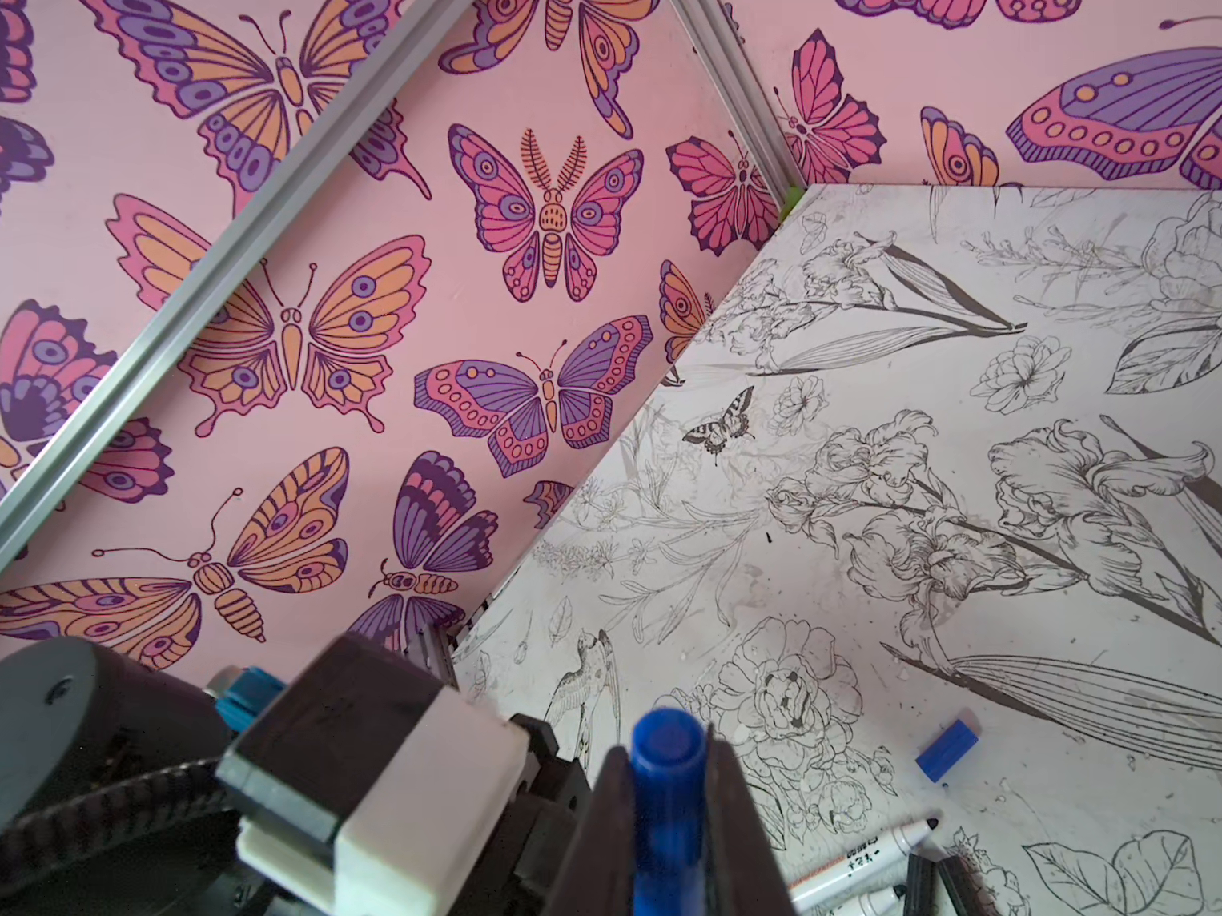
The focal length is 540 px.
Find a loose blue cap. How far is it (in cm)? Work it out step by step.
Pixel: (948, 749)
Edge pixels: (924, 774), (970, 727)
Apparent span = √((970 - 924)² + (774 - 727)²) = 66 px
True span ≈ 3.5 cm
Distance = focal length × true span / apparent span = 540 × 3.5 / 66 = 28.6 cm
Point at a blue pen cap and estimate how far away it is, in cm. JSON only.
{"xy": [668, 823], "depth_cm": 8.4}
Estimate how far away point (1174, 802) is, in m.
0.249
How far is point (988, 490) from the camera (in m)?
0.367
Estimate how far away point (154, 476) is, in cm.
51.4
